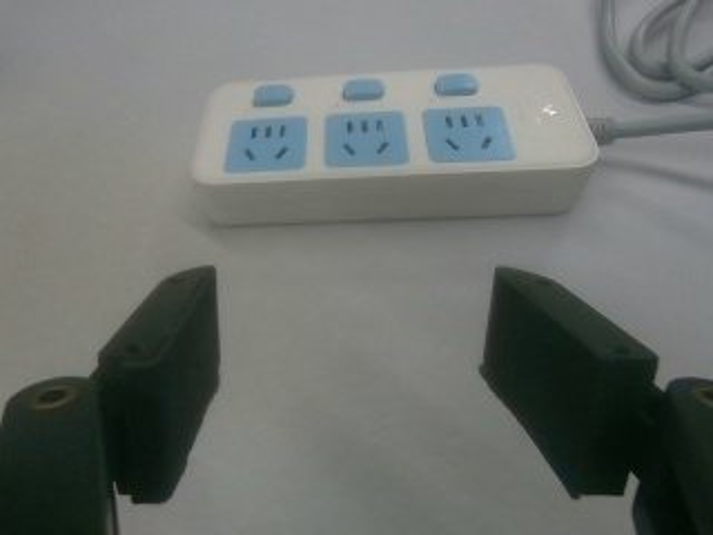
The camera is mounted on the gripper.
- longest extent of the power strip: 16 cm
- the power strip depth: 20 cm
